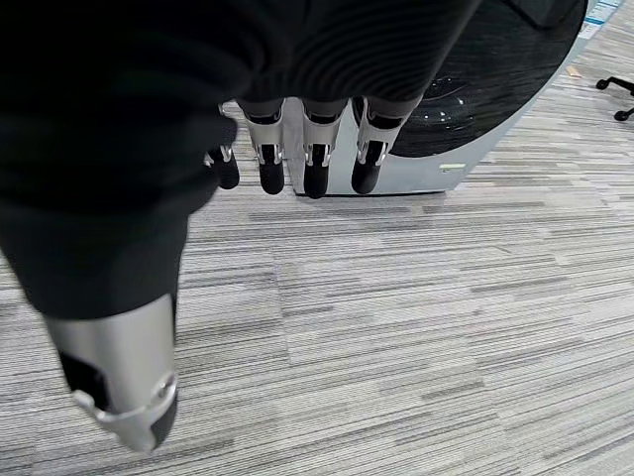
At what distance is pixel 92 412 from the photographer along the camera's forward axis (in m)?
0.07

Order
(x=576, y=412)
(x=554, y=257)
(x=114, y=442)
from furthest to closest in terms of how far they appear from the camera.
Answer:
(x=554, y=257)
(x=576, y=412)
(x=114, y=442)

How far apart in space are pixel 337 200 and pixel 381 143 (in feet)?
2.62

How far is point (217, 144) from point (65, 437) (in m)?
0.70

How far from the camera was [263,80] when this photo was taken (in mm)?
85

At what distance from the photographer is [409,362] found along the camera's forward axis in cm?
72.8

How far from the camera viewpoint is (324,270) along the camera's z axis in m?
0.81

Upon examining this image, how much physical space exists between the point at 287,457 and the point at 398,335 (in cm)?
36.1

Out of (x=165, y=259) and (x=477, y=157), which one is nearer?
(x=165, y=259)

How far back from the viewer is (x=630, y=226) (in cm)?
114.1

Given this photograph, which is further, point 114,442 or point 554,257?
point 554,257

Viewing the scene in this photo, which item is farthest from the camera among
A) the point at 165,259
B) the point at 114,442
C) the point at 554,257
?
the point at 554,257

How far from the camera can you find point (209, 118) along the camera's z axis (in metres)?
0.06

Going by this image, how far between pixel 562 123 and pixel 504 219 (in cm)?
81.0

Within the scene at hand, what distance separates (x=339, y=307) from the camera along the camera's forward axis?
2.502ft

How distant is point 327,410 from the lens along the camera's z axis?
64.3cm

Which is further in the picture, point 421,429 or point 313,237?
point 313,237

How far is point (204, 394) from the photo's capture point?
2.015 feet

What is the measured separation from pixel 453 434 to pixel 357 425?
0.707 ft

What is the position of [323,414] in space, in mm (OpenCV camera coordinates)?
(46, 328, 637)

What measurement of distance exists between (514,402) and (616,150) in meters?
1.42

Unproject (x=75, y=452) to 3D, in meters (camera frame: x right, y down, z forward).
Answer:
(-0.386, 0.342, 0.534)

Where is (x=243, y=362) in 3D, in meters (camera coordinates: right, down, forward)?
(-0.122, 0.230, 0.657)
